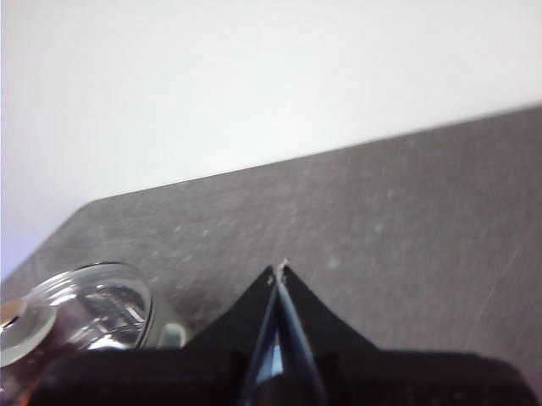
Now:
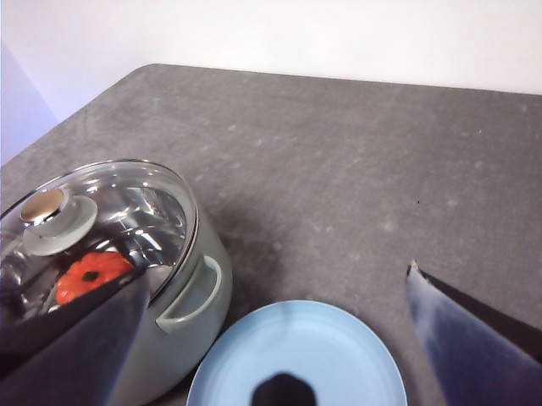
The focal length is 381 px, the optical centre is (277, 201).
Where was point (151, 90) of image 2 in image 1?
[95, 221]
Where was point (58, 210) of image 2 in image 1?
[17, 316]
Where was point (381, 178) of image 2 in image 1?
[317, 228]
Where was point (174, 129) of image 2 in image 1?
[123, 247]
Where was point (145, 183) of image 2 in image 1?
[100, 285]
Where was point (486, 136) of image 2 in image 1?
[390, 171]
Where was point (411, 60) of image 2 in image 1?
[313, 134]
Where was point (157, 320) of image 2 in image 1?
hidden
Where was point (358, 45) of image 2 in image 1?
[268, 133]
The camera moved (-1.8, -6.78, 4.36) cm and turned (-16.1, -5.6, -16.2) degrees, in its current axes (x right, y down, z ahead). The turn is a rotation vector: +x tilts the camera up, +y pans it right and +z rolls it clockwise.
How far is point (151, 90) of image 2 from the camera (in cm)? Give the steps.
Match in image 1: (95, 221)
Lens distortion: small
Without the rotation = (95, 221) rotated by (16.1, 5.6, 16.2) degrees = (149, 68)
Disparity in y = 68 - 90 = -22 px
Pixels from centre = 68 - 201 = -133 px
Depth = (focal length · move down - pixels from centre · move ahead) / disparity = (381 · (-6.78) - (-133) · 4.36) / (-22) = (-2583.18 - (-579.88)) / (-22) = -2003.3 / (-22) = 91.1 cm
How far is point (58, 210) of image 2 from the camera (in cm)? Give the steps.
Match in image 1: (17, 316)
Lens distortion: small
Without the rotation = (17, 316) rotated by (16.1, 5.6, 16.2) degrees = (67, 138)
Disparity in y = 138 - 210 = -72 px
Pixels from centre = 138 - 201 = -63 px
Depth = (focal length · move down - pixels from centre · move ahead) / disparity = (381 · (-6.78) - (-63) · 4.36) / (-72) = (-2583.18 - (-274.68)) / (-72) = -2308.5 / (-72) = 32.1 cm
